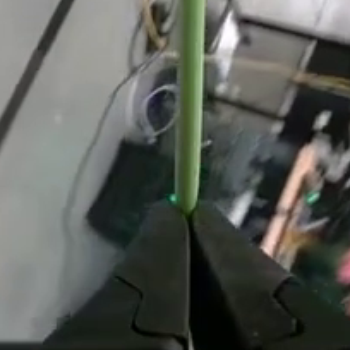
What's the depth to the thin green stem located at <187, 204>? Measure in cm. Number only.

10.3

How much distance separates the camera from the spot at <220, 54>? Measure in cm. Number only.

329.9

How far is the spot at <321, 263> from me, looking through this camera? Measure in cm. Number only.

296.7

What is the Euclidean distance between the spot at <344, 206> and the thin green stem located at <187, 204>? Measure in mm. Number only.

3129

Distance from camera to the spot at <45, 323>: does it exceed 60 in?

yes

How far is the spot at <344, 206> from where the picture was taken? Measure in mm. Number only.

3094

